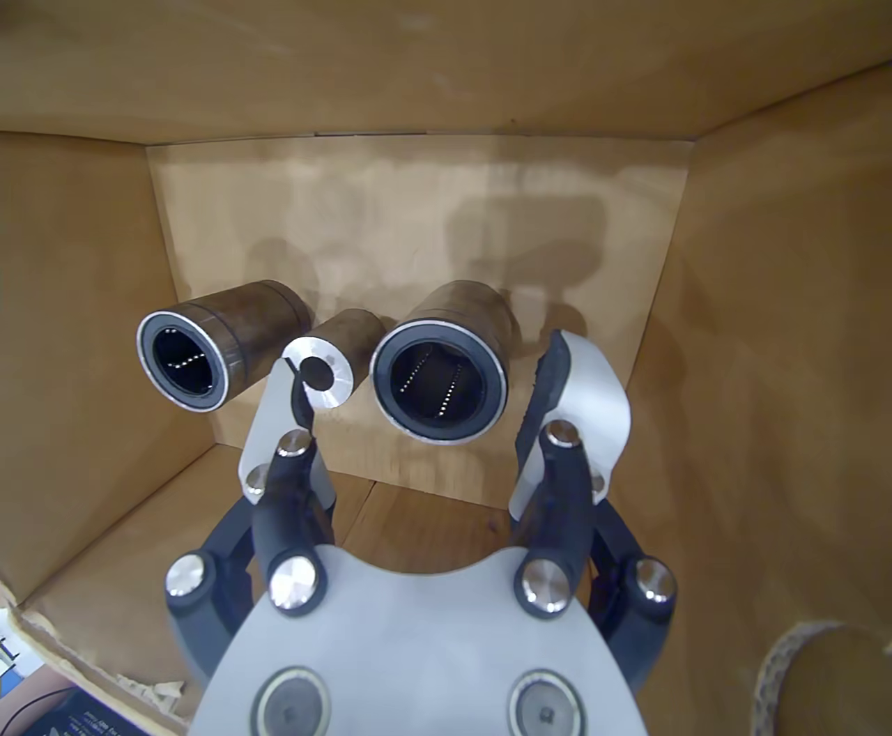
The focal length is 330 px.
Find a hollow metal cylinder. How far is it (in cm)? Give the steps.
Pixel: (193, 371)
Edges: (210, 294), (243, 390)
Size in pixels = √((243 − 210)² + (390 − 294)²) = 102 px
True size ≈ 4.7 cm
Depth = focal length × true size ÷ size in pixels = 330 × 4.7 ÷ 102 = 15.2 cm
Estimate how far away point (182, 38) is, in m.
0.065
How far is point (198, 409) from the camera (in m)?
0.154
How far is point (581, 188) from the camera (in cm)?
14.1
